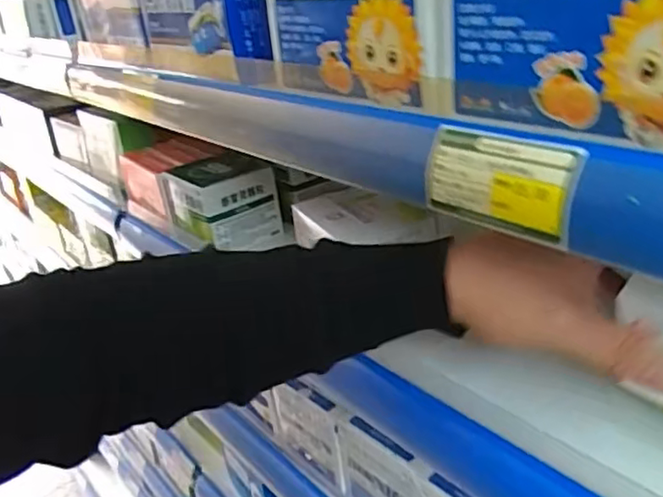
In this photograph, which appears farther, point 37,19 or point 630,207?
point 37,19

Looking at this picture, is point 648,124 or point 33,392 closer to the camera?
point 648,124

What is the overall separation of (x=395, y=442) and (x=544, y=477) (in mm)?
191

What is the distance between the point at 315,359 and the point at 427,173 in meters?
0.143

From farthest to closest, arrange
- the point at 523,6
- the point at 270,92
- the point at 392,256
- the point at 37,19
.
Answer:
the point at 37,19 → the point at 270,92 → the point at 392,256 → the point at 523,6

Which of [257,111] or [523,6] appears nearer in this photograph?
[523,6]

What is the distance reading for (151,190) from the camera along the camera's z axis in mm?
656

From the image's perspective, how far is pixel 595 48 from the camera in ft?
0.709

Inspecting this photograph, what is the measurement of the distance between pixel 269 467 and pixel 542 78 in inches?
20.47

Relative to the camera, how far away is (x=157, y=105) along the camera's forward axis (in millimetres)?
541

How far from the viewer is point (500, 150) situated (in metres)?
0.251

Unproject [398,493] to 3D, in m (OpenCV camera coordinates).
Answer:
(0.053, 0.189, 0.491)

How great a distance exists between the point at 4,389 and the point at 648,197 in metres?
0.333

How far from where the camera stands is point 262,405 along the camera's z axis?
0.635 m

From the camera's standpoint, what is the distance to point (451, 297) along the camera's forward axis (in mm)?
316

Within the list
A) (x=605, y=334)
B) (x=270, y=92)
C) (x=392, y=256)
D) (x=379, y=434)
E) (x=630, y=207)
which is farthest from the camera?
(x=379, y=434)

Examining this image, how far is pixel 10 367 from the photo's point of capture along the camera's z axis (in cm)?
35.3

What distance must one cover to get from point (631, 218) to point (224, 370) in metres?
0.250

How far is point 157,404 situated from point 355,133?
0.197 m

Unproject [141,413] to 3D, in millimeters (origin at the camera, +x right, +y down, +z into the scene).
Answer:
(-110, 95, 377)

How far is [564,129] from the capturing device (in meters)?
0.234

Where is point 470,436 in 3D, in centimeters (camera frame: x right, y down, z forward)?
(7.9, 10.6, 35.4)

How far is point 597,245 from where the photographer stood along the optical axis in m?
0.222
